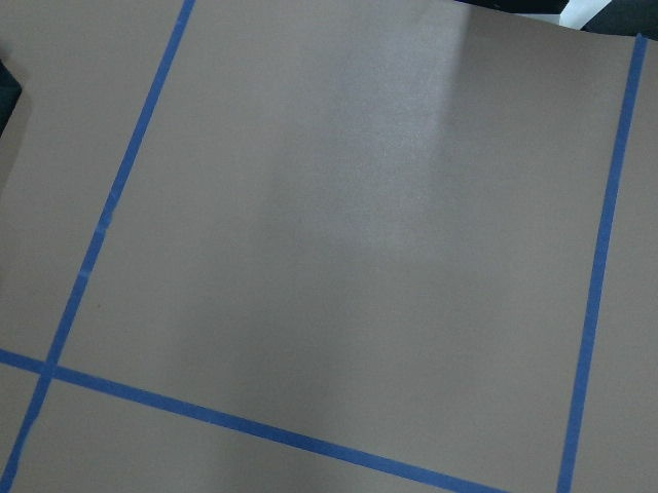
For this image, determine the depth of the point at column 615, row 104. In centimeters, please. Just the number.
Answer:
41.1
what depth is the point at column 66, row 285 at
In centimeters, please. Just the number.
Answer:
38.4
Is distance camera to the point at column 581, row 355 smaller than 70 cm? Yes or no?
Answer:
Yes
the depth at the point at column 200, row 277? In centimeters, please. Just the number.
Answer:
38.4
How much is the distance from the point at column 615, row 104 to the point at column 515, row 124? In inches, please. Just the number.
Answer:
3.5
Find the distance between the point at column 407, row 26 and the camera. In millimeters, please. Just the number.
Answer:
429
